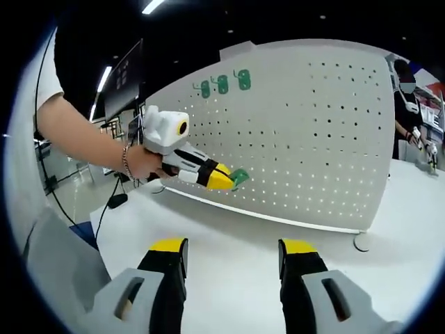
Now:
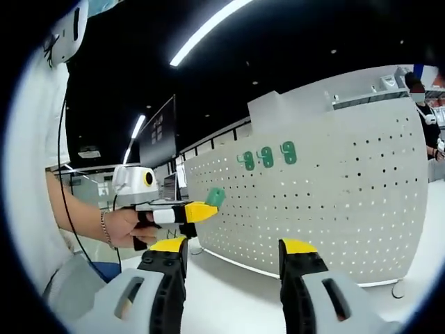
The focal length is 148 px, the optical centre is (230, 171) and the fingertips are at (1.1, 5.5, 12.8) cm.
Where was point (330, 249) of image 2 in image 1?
[296, 192]
